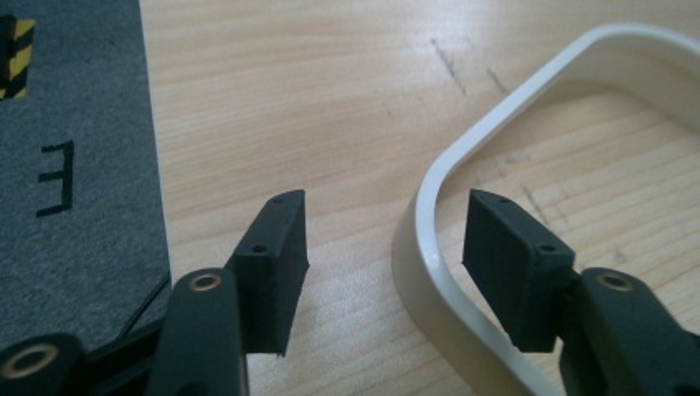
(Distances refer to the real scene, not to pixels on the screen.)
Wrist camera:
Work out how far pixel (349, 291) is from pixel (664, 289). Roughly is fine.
About 122 mm.
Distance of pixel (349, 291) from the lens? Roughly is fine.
About 132 mm.
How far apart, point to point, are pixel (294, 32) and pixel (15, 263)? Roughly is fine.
About 890 mm.
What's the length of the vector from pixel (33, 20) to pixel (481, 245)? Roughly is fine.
About 1504 mm.
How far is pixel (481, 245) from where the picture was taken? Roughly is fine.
About 93 mm.
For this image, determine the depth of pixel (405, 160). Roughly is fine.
About 161 mm.
